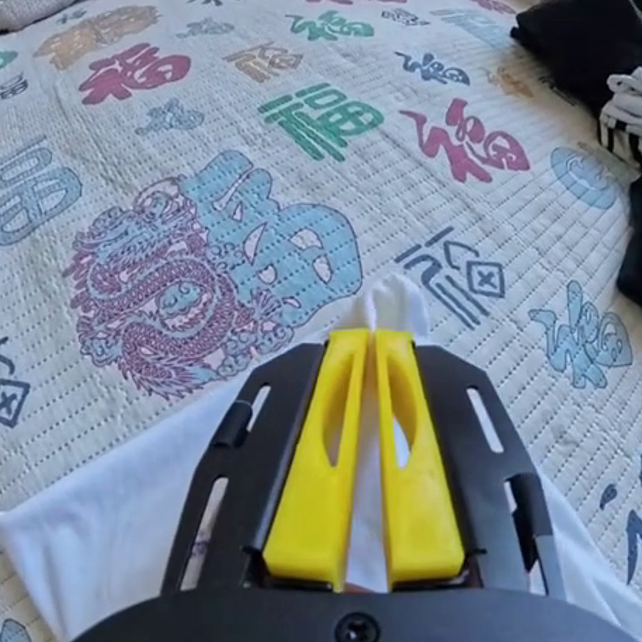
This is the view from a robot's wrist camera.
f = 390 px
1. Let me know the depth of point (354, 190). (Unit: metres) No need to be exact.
About 0.31 meters.
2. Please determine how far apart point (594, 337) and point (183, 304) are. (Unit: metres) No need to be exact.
About 0.31 meters.
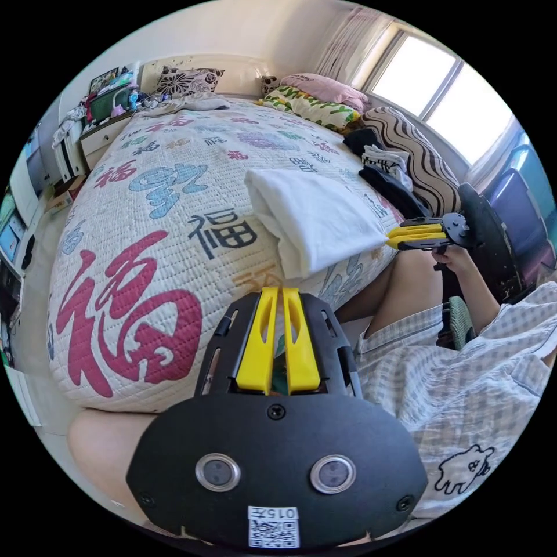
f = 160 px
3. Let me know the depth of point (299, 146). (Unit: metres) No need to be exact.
About 0.44 meters.
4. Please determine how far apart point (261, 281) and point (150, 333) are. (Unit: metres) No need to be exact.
About 0.13 meters.
